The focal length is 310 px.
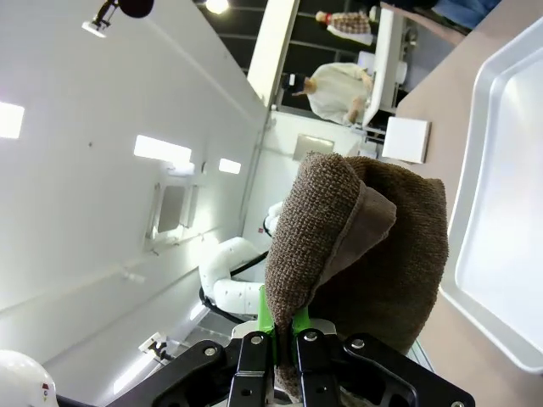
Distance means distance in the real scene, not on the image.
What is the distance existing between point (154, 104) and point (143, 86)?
0.240m

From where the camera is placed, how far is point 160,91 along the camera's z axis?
248.6 centimetres

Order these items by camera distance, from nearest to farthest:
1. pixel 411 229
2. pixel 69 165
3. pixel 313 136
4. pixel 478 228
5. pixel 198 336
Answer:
pixel 411 229 → pixel 478 228 → pixel 69 165 → pixel 198 336 → pixel 313 136

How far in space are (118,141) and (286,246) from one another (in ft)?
7.817

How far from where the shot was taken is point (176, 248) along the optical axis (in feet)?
11.229

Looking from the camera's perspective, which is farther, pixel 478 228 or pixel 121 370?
pixel 121 370

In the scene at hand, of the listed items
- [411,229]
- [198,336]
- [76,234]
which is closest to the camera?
[411,229]

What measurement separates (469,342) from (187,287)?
12.864ft

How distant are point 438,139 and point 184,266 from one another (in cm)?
355.6

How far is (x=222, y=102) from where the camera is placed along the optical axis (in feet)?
12.497

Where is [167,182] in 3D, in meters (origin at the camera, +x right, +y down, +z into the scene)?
(-1.043, -0.265, 2.989)

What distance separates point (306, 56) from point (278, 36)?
0.609m

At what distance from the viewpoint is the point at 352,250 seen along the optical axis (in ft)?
0.420

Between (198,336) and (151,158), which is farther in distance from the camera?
(198,336)

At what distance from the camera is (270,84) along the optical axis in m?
4.936

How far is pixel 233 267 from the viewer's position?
1.127 m

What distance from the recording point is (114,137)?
206.7 cm

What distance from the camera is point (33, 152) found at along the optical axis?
4.508 feet

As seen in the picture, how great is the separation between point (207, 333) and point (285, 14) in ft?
17.797

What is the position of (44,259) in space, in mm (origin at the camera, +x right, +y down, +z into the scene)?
(-1442, 317, 1581)

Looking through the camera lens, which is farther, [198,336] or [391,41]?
[198,336]

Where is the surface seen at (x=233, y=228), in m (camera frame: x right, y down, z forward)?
(-0.649, 0.331, 5.282)

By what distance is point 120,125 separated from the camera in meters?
2.099
